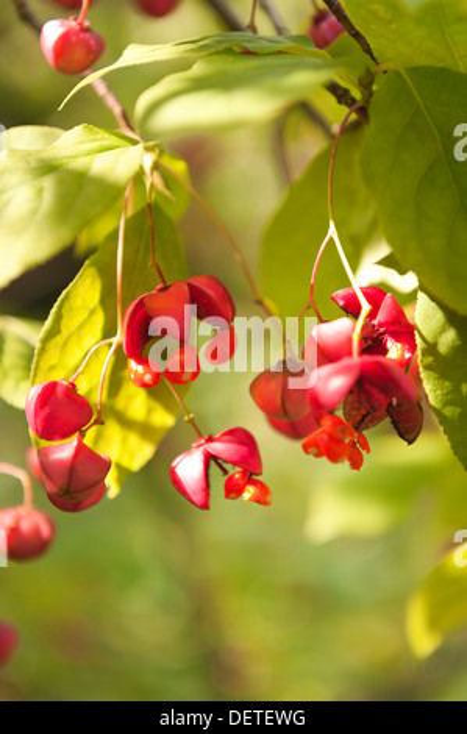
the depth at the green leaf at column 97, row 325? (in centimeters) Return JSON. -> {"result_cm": 25.1}
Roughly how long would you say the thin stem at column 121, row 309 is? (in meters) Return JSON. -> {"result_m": 0.043}
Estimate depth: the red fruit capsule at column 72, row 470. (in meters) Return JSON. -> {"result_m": 0.231}
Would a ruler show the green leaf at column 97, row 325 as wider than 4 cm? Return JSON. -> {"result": false}
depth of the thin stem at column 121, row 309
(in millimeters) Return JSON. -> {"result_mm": 240}
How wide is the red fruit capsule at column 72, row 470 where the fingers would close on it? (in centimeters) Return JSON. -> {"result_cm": 1.2}
